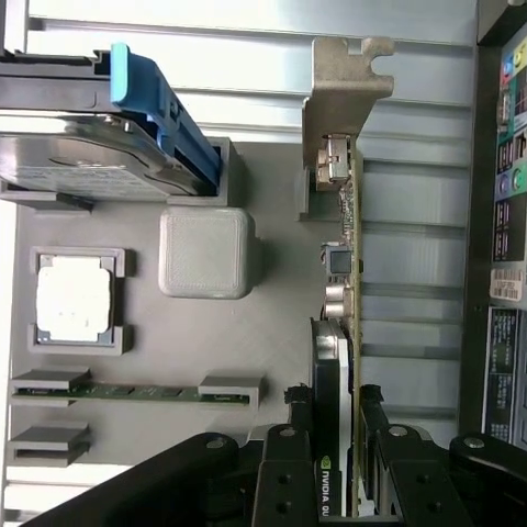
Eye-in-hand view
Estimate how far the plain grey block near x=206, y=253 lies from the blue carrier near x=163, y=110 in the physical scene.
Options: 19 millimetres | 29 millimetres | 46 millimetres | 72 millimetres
46 millimetres
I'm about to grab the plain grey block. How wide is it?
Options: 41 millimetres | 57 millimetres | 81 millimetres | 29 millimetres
29 millimetres
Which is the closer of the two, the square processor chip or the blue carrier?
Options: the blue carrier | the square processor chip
the blue carrier
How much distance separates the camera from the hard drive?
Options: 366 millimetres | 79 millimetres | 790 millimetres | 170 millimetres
170 millimetres
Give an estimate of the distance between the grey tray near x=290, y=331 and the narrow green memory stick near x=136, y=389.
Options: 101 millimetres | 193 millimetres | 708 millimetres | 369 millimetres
101 millimetres
